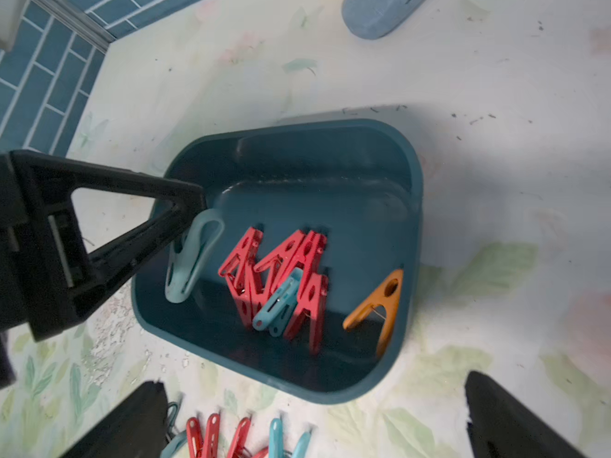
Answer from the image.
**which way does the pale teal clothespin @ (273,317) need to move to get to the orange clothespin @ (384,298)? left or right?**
right

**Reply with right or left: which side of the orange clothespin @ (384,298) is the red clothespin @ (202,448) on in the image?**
left

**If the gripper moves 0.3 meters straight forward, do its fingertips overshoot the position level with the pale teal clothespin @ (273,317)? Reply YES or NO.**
YES

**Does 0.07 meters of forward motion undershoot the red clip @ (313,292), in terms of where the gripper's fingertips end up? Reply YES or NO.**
YES

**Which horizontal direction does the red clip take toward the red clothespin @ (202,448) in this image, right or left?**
left

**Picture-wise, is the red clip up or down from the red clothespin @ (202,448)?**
up

